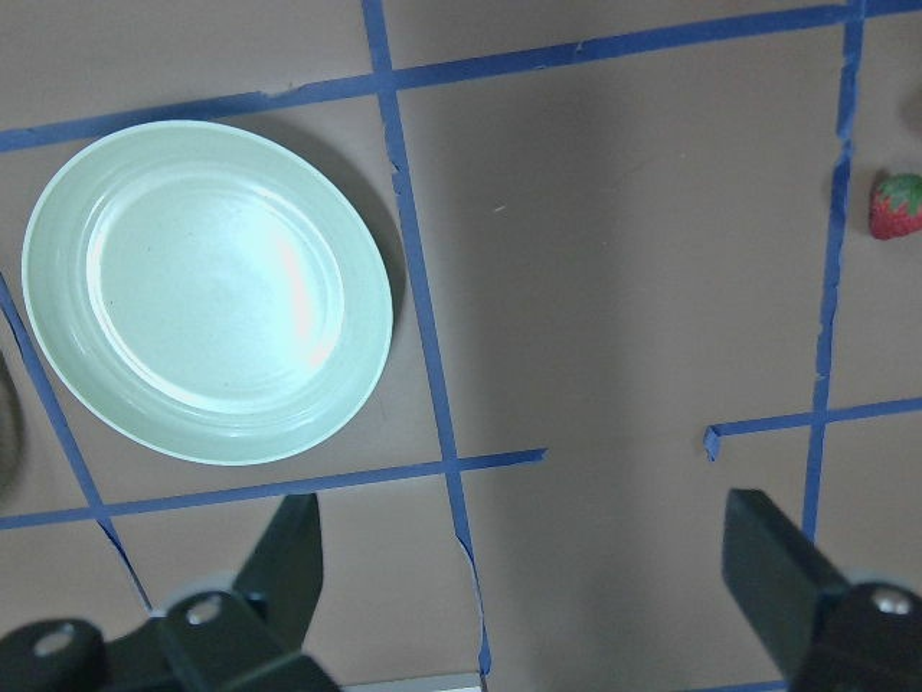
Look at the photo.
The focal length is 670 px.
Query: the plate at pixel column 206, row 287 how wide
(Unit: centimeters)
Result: Approximately 19.5 centimetres.
